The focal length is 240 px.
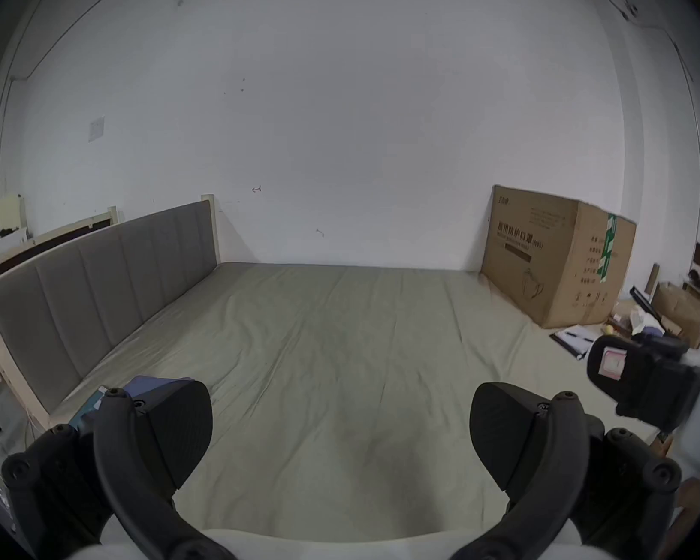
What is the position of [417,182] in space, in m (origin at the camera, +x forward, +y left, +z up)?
(1.120, -0.341, 0.480)

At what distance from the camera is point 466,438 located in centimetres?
39.4

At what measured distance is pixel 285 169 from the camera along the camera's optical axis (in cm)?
109.2

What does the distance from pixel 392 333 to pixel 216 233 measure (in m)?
1.07

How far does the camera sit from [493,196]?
1.14m

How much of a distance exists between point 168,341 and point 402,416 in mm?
686

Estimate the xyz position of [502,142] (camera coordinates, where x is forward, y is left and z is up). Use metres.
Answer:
(1.002, -0.822, 0.721)

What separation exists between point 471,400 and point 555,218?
2.432ft

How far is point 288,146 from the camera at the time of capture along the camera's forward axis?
41.21 inches

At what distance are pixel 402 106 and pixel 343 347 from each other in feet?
3.60

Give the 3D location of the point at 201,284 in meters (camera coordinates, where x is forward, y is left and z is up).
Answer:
(0.978, 0.673, -0.027)

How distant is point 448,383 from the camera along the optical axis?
53.9 centimetres

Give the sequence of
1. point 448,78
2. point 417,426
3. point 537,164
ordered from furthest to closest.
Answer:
point 537,164 → point 448,78 → point 417,426

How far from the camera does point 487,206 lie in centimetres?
115.7

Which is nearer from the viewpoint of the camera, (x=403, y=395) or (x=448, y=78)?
(x=403, y=395)

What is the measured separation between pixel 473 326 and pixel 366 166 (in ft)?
2.81

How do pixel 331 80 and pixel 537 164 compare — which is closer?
pixel 331 80

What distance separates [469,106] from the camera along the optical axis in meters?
0.94

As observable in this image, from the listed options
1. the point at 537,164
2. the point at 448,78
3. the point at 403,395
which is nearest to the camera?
the point at 403,395

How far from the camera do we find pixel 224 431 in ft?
1.25

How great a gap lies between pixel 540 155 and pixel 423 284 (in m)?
1.05

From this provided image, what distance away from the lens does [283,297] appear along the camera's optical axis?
91.0cm

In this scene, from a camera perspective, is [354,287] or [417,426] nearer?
[417,426]
